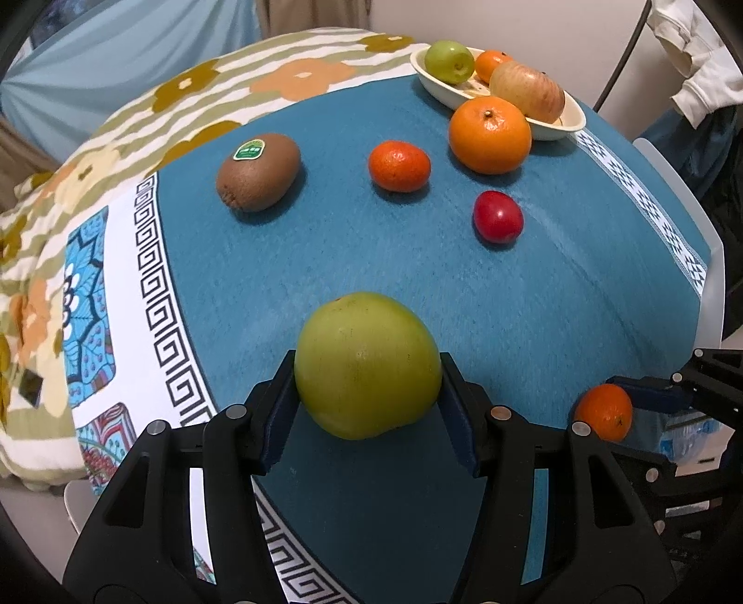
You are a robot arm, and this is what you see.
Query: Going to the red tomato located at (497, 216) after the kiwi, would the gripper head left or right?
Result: right
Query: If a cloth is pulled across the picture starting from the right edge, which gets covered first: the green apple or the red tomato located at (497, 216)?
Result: the red tomato
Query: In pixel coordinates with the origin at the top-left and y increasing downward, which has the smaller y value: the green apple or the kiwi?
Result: the kiwi
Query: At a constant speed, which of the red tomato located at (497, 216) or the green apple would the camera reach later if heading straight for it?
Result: the red tomato
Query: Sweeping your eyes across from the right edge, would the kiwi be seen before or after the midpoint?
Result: after
